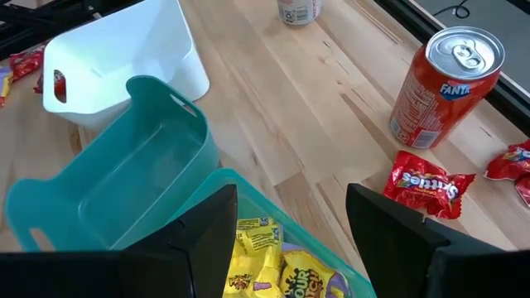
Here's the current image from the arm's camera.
Q1. What does the orange can measure across? No need to be exact. Reply in plain English.
A1. 68 millimeters or so.

Q2. So how far away from us is the orange can in this picture? No need to be exact. Reply in plain English.
A2. Roughly 212 millimeters from the viewpoint.

